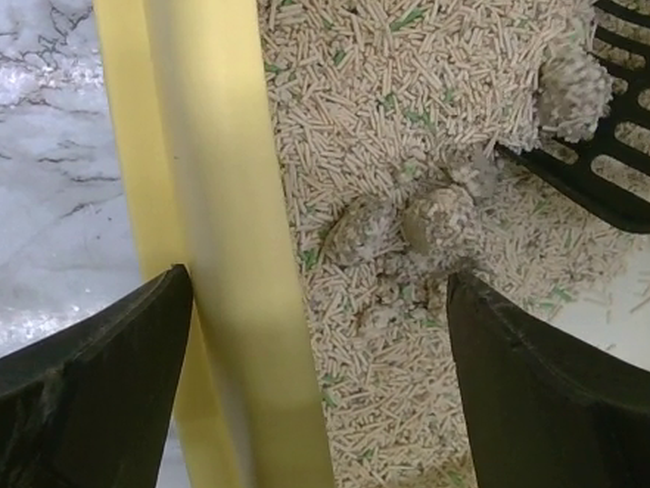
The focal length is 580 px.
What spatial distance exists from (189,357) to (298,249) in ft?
0.285

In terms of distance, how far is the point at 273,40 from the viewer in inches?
8.08

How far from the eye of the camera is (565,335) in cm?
9.8

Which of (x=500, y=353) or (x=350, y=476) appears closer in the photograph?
(x=500, y=353)

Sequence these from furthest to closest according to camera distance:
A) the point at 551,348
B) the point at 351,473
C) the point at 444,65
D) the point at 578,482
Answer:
1. the point at 351,473
2. the point at 444,65
3. the point at 551,348
4. the point at 578,482

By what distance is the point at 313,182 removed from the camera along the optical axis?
0.721 ft

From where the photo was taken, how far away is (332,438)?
0.250 m

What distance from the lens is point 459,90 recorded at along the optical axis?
0.216 m

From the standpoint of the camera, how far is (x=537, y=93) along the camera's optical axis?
21.7 centimetres

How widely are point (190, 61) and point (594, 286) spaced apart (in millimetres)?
242

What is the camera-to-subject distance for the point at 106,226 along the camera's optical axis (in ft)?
0.755

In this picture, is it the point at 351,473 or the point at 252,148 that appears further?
the point at 351,473

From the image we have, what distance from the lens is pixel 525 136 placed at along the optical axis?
0.223 meters

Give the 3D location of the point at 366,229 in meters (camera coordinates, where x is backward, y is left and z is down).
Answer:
(-0.217, -0.016, -0.006)

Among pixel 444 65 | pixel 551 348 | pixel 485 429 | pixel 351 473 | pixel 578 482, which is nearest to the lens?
pixel 578 482

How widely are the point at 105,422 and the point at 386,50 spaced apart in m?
0.162

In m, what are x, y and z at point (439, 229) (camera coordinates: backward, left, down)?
(-0.214, -0.043, -0.006)

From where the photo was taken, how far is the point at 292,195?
0.718 feet

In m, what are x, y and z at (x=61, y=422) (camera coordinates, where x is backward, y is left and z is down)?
(-0.085, 0.038, 0.026)

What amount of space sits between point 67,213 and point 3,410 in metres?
0.170

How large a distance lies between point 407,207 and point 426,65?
56 millimetres

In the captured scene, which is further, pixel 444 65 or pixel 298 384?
pixel 444 65

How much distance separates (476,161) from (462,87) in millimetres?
29
